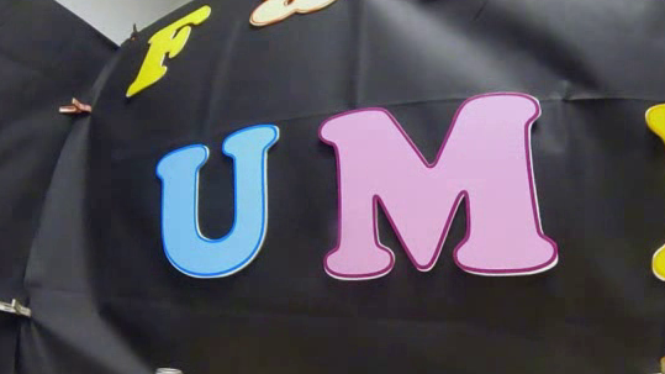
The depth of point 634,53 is 503 millimetres.
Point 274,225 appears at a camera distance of 749 millimetres.
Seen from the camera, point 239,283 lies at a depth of 754 millimetres.
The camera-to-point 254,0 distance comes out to 1145 millimetres.
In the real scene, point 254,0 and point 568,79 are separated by 987 millimetres, point to point.
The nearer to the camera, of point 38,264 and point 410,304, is point 410,304.
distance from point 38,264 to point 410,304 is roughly 1226 millimetres
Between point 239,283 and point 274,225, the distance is 151 millimetres.
